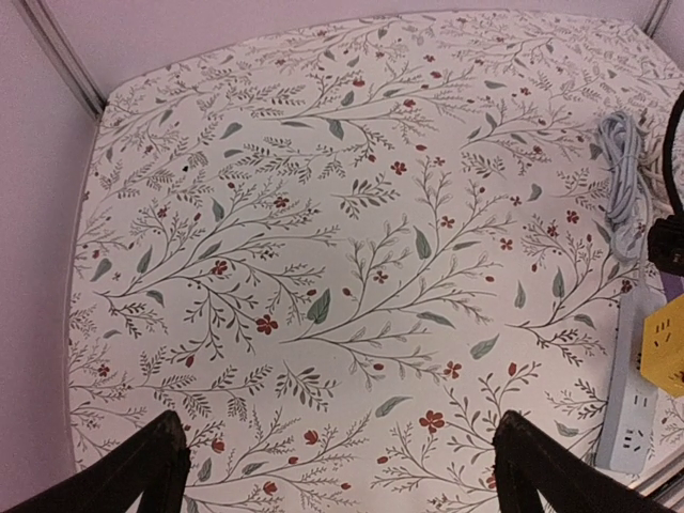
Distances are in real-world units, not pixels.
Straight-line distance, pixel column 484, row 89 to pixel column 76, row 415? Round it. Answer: Roughly 62 cm.
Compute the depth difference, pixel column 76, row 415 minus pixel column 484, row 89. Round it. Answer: Roughly -14 cm.
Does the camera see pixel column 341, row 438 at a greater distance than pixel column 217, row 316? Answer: No.
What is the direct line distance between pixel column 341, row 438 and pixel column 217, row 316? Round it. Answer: Roughly 15 cm.
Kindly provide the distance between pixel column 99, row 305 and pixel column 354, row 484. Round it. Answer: Roughly 31 cm.
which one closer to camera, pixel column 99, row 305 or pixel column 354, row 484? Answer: Pixel column 354, row 484.
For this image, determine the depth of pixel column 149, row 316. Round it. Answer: Roughly 32 cm.
